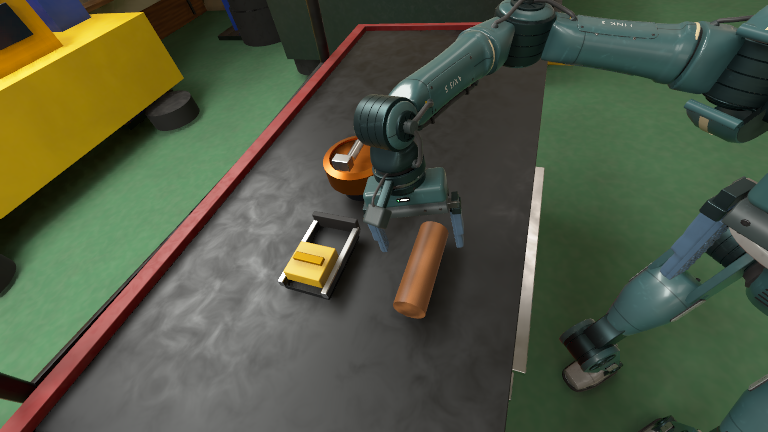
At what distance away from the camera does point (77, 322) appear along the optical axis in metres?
1.724

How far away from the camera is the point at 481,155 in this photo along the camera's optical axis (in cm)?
82.3

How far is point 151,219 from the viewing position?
2.150 meters

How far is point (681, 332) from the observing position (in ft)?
4.249

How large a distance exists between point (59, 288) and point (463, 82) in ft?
8.017

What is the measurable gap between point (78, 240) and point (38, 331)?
0.605m

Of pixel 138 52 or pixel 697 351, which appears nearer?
pixel 697 351

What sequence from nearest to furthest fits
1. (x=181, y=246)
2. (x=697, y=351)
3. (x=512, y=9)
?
(x=512, y=9) → (x=181, y=246) → (x=697, y=351)

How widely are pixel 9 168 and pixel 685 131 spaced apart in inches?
155.02

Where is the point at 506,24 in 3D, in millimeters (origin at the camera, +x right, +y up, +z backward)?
(176, 275, -491)

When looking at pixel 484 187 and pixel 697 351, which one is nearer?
pixel 484 187

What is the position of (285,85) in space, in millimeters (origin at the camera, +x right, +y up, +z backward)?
(-879, 1164, -3057)

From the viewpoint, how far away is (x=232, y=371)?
1.869 ft

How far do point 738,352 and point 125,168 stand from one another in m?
3.574

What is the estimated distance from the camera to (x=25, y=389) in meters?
0.574

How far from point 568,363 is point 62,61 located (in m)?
3.230

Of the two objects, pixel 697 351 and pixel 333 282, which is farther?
pixel 697 351

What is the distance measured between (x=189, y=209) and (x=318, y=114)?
153.5 centimetres

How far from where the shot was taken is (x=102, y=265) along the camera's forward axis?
195.4cm

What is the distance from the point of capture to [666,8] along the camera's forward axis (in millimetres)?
2960

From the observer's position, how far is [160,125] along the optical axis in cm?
276.3

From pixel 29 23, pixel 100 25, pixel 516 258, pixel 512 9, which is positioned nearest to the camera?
pixel 512 9

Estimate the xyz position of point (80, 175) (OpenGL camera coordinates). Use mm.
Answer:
(-2296, 306, -2592)
